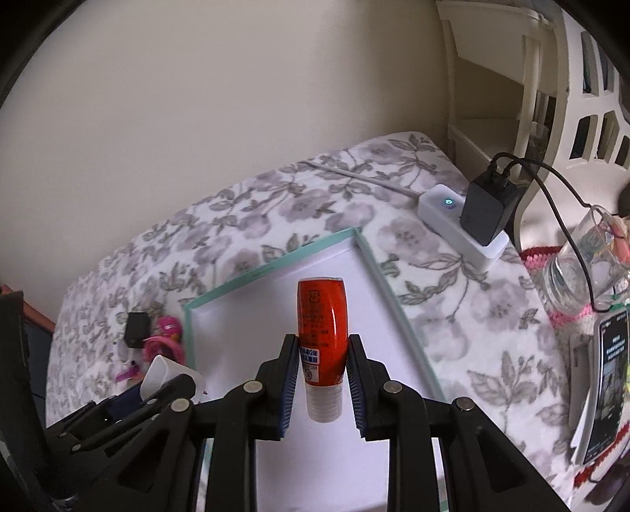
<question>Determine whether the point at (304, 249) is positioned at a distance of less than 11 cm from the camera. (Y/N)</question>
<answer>N</answer>
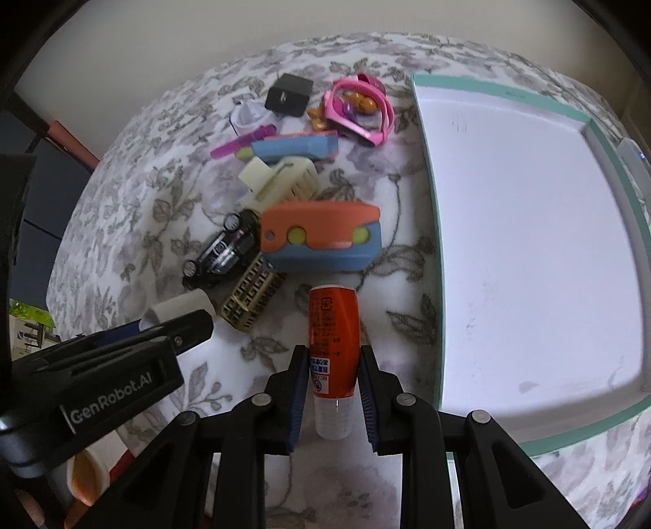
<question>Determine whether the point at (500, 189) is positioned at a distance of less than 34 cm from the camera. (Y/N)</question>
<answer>Y</answer>
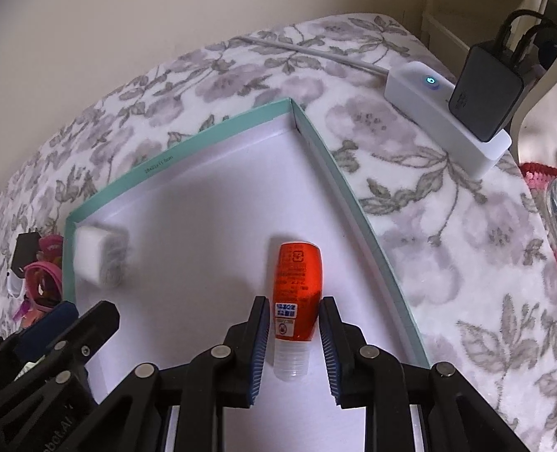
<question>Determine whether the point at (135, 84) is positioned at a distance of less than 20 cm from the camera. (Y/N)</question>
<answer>N</answer>
